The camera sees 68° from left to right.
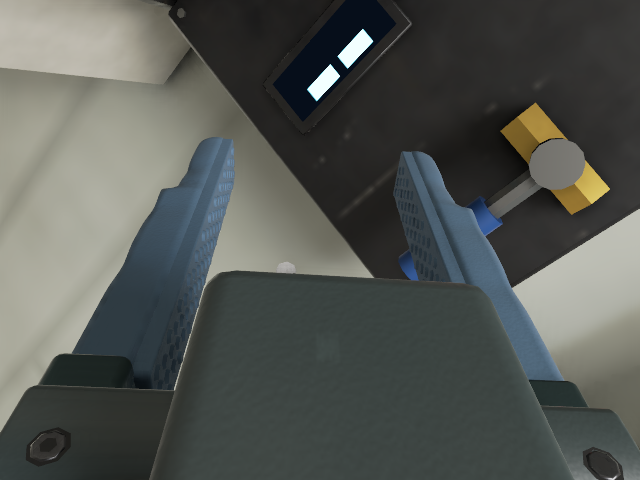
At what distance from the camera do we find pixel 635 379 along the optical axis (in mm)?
474

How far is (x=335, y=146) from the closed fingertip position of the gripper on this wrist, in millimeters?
217

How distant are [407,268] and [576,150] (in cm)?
11.8

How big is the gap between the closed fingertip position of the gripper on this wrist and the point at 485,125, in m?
0.208

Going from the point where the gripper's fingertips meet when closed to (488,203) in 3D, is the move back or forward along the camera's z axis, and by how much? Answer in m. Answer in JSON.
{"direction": "forward", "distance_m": 0.120}

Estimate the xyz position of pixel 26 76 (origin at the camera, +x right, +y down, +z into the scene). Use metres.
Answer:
(-0.447, -0.249, 0.722)

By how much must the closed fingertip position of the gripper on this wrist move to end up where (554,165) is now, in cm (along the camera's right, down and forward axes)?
(13.0, -1.5, 9.5)

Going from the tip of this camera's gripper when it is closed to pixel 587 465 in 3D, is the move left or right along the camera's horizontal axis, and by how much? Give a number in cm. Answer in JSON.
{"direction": "right", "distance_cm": 3.5}

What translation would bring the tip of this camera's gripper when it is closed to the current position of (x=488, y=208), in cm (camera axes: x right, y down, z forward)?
(10.3, 0.7, 11.9)

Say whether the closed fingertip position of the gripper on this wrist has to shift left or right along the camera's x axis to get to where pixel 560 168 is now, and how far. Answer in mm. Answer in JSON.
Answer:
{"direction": "right", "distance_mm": 133}

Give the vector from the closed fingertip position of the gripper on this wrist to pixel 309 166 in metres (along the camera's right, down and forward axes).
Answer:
(-0.007, -0.035, 0.224)

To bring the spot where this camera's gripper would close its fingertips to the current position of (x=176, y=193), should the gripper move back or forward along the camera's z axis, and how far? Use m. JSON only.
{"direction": "back", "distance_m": 0.041}

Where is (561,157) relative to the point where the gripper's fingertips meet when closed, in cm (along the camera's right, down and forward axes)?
(13.3, -1.9, 9.2)

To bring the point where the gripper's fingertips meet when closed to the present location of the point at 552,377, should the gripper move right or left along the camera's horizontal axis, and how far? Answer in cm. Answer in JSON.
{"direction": "right", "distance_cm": 4.2}

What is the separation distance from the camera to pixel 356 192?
0.379 m

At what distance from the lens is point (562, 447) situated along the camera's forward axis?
0.200 feet

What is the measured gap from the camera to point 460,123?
0.336 metres

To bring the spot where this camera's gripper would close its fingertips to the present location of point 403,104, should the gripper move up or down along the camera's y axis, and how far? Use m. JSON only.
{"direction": "up", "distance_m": 0.074}
